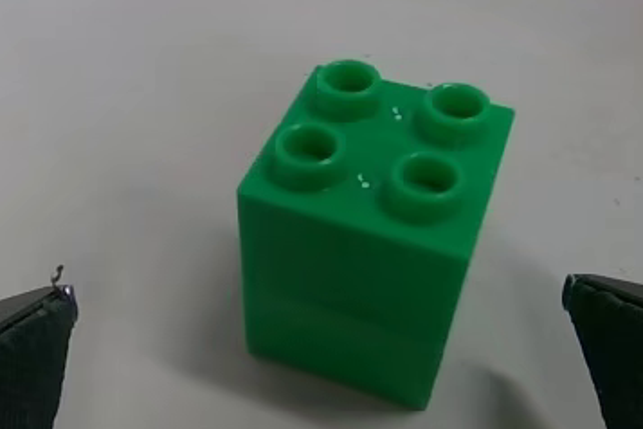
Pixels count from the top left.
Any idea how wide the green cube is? 1.2 in
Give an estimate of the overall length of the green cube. 1.8 in
